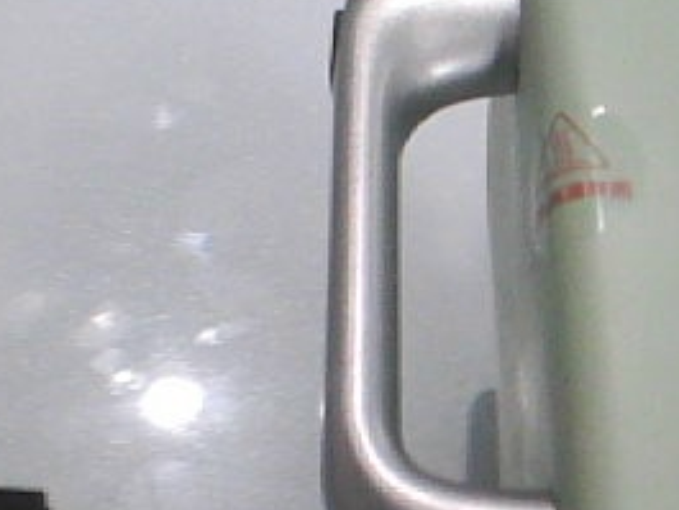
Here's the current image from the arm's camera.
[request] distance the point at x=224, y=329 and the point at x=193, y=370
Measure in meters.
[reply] 0.02 m.
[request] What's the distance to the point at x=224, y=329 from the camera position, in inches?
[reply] 18 in.
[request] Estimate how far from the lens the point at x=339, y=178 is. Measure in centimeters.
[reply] 24 cm.
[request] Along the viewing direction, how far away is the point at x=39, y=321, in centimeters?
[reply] 46 cm.
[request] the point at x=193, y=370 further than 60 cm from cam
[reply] No.
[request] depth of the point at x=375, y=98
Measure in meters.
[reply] 0.25 m.
